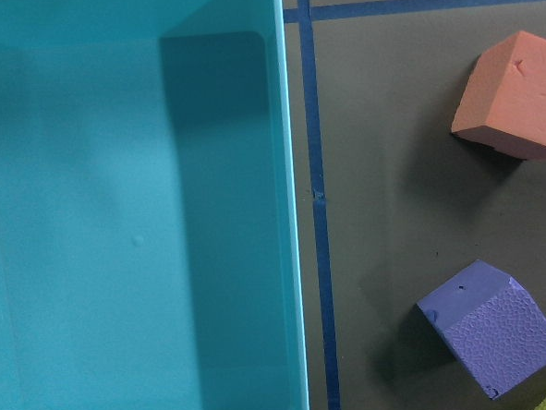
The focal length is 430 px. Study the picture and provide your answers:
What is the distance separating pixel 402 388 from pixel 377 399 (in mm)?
22

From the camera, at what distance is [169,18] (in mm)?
290

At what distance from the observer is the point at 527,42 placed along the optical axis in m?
0.265

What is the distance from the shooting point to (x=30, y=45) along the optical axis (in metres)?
0.319

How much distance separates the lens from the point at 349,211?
334 mm

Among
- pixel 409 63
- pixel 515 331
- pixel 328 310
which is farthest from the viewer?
pixel 328 310

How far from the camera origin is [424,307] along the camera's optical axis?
12.91 inches

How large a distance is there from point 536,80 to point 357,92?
11.6 cm

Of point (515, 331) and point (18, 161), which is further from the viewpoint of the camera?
point (18, 161)

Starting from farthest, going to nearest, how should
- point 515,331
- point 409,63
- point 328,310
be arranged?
point 328,310
point 409,63
point 515,331

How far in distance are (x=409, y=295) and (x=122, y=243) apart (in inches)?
9.11

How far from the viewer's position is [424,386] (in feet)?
1.141

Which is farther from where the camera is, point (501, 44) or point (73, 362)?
point (73, 362)

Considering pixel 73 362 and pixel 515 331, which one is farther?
pixel 73 362

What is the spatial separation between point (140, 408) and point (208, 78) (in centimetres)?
27.3

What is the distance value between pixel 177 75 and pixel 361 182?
16.2cm

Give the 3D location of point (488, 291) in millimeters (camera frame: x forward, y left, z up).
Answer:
(290, -146, -59)

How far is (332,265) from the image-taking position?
33.9 cm

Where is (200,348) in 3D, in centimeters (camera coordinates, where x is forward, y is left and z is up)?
(34.7, 5.8, -11.7)

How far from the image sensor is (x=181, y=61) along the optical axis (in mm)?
323

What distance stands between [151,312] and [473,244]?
26.1cm

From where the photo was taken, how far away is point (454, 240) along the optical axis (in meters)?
0.335

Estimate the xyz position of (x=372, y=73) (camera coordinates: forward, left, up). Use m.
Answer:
(0.323, -0.075, 0.099)
